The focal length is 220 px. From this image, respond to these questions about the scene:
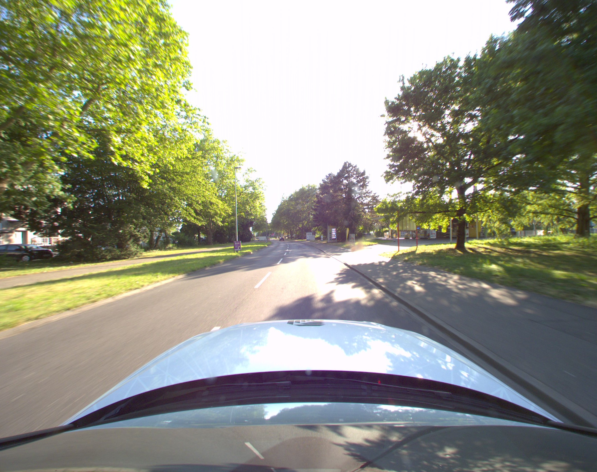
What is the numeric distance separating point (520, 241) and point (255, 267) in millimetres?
22222

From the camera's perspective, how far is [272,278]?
8.20 meters

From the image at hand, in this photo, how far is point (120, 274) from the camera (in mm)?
8700

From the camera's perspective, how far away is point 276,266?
37.5ft

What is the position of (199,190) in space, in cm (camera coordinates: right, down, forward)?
(-1200, -508, 2590)

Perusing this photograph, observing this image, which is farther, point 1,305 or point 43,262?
point 43,262

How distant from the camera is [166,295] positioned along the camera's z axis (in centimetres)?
621

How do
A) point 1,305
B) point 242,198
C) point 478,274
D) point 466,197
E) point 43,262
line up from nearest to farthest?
point 1,305
point 478,274
point 466,197
point 43,262
point 242,198

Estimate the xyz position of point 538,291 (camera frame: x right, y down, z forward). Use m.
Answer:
(5.32, 1.27, 5.04)

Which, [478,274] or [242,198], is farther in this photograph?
[242,198]

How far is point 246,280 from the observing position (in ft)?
25.8

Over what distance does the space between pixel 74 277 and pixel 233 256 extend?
9451 millimetres

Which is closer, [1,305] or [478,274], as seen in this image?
[1,305]

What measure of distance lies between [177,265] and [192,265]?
702 mm

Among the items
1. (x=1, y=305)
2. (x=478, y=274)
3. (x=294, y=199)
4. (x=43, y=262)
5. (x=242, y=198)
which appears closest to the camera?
(x=1, y=305)

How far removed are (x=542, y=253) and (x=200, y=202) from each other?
29744mm

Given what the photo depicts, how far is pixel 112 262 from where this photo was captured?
15.0m

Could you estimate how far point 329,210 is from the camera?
3672cm

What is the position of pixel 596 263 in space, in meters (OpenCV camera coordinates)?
(10.21, 0.99, 7.77)

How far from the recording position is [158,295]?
6.32 meters

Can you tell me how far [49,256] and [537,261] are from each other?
31.5m

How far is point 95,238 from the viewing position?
17.3m

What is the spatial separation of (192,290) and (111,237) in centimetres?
1707
